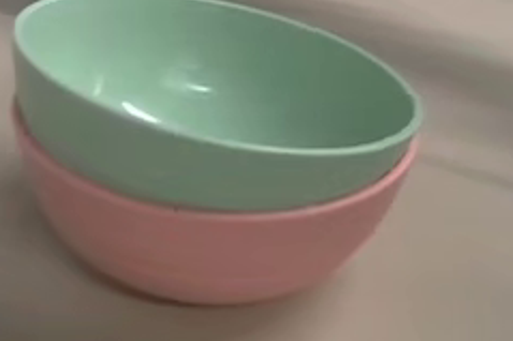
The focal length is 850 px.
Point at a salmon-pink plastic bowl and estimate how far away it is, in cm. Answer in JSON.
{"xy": [211, 236], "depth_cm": 22.1}
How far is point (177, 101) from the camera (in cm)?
33.3
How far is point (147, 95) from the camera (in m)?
0.33
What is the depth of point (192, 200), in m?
0.22
